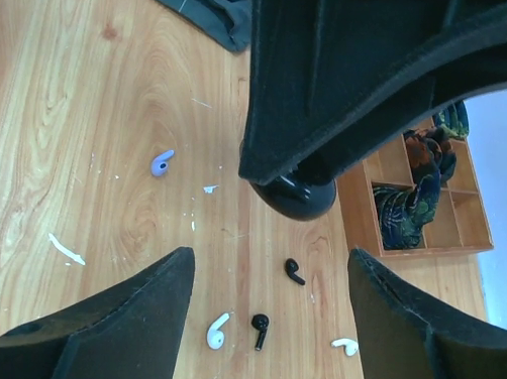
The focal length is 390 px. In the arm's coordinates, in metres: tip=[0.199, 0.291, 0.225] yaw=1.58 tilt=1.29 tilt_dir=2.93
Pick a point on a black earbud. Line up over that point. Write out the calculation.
Black earbud: at (291, 264)
Going straight down, the gripper lands at: (115, 304)
Error right in the image ≈ 0.165 m
Error up in the image ≈ 0.050 m
Image right, in the arm's axes = (cos(yaw), sin(yaw)) = (cos(1.58), sin(1.58)) = (-0.009, 1.000)
Image up, in the arm's axes = (-sin(yaw), cos(yaw)) = (-1.000, -0.009)
Move = error right × image right + error up × image up = 0.165 × (-0.009, 1.000) + 0.050 × (-1.000, -0.009) = (-0.051, 0.165) m
Goal = tip + move = (0.199, 0.291) + (-0.051, 0.165) = (0.148, 0.456) m
Length of the move = √((-0.051)² + 0.165²) = 0.173 m
Lined up before moving (within 0.02 m)? 0.173 ≥ 0.02, so no
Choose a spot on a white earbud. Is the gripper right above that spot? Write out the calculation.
White earbud: at (214, 335)
Going straight down, the gripper lands at: (115, 304)
Error right in the image ≈ 0.083 m
Error up in the image ≈ -0.022 m
Image right, in the arm's axes = (cos(yaw), sin(yaw)) = (cos(1.58), sin(1.58)) = (-0.009, 1.000)
Image up, in the arm's axes = (-sin(yaw), cos(yaw)) = (-1.000, -0.009)
Move = error right × image right + error up × image up = 0.083 × (-0.009, 1.000) + (-0.022) × (-1.000, -0.009) = (0.021, 0.083) m
Goal = tip + move = (0.199, 0.291) + (0.021, 0.083) = (0.220, 0.374) m
Length of the move = √(0.021² + 0.083²) = 0.086 m
Lined up (within 0.02 m)? 0.086 ≥ 0.02, so no
